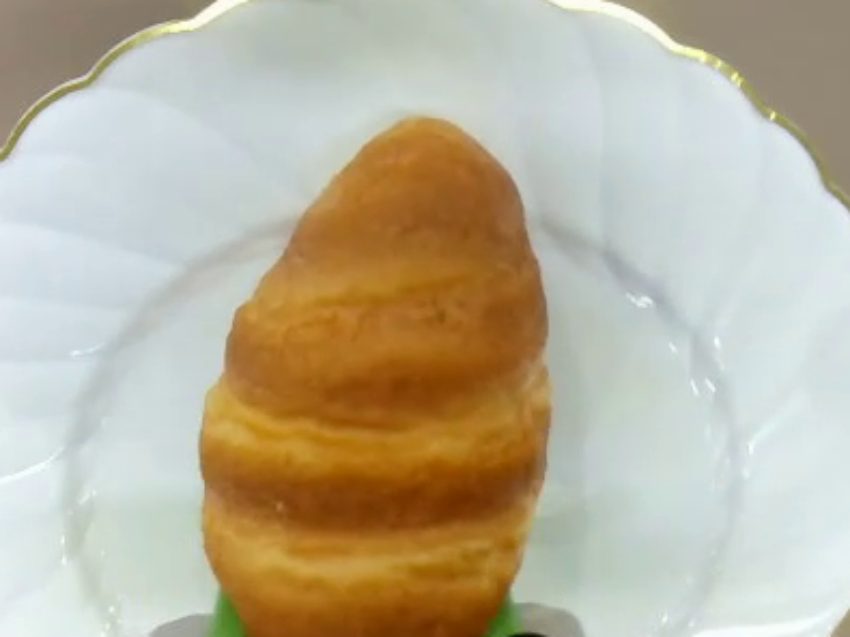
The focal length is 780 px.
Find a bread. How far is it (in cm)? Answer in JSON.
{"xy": [379, 450], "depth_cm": 10.7}
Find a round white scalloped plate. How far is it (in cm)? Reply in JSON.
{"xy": [713, 386], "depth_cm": 13.6}
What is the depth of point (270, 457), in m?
0.109
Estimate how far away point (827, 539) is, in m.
0.145
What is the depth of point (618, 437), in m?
0.145
